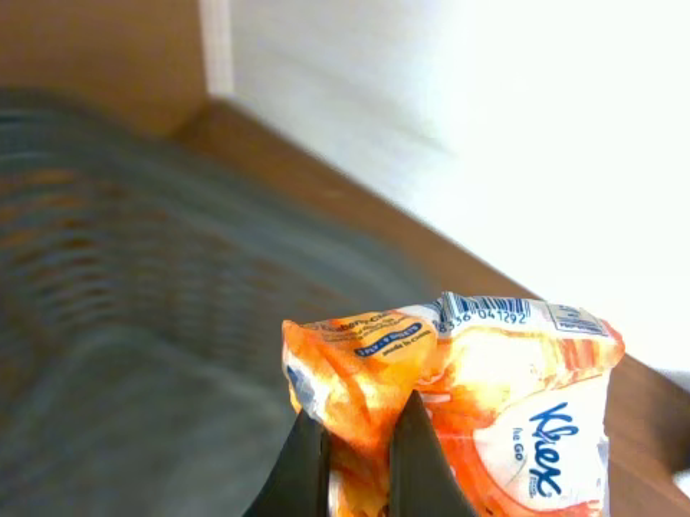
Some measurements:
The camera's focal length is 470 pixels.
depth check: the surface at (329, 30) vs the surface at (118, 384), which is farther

the surface at (329, 30)

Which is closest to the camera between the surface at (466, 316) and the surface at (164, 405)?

the surface at (466, 316)

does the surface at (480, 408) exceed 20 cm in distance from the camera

no

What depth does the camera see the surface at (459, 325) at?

10.2 cm

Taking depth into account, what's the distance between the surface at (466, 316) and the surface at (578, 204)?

45.6 cm

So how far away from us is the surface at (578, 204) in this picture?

49.5 cm

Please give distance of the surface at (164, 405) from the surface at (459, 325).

38.8 cm

